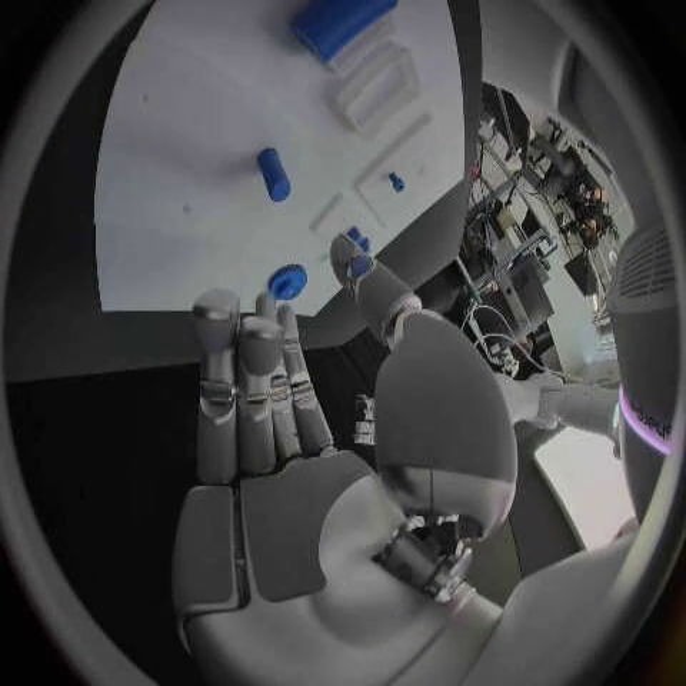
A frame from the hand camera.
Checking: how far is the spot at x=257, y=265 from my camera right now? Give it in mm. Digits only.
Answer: 221
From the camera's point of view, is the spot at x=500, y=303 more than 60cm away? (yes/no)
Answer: yes
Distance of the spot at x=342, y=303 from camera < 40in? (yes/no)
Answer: yes
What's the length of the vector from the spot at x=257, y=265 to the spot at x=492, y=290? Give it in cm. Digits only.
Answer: 143.0
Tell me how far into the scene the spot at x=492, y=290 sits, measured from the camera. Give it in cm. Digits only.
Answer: 104.3
